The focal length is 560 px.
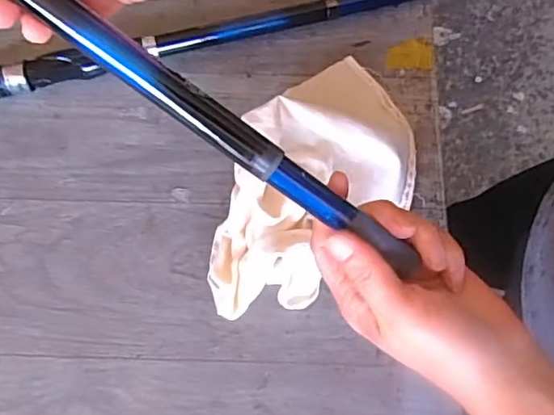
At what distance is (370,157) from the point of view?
466 millimetres

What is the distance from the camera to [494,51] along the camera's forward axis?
1441 mm

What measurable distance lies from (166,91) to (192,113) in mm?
16

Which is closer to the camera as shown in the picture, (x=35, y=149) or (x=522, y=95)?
(x=35, y=149)

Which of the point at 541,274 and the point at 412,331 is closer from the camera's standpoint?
the point at 412,331

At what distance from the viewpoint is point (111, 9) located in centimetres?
31.0

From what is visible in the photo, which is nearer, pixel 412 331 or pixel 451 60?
pixel 412 331

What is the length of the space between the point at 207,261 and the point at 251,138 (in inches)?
7.44

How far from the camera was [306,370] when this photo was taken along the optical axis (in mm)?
426

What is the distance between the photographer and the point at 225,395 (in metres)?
0.421

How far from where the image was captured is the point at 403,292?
0.279 m

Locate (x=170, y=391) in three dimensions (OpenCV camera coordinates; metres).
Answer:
(-0.080, 0.139, 0.423)

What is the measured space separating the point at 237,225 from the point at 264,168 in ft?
0.522

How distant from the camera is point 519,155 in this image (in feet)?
4.378

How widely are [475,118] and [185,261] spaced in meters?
1.107

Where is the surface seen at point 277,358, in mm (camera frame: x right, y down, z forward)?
(1, 116, 429)

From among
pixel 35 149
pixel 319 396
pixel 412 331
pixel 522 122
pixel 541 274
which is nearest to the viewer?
pixel 412 331

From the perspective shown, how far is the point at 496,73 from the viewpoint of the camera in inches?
55.86

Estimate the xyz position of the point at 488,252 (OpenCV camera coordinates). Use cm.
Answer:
(23.9, 5.1, 63.4)

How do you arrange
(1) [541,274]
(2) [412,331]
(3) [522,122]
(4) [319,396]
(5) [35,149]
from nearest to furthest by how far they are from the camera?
(2) [412,331] → (1) [541,274] → (4) [319,396] → (5) [35,149] → (3) [522,122]

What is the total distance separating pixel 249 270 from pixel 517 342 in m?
0.201

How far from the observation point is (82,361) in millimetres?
428

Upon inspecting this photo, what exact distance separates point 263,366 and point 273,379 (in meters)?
0.013
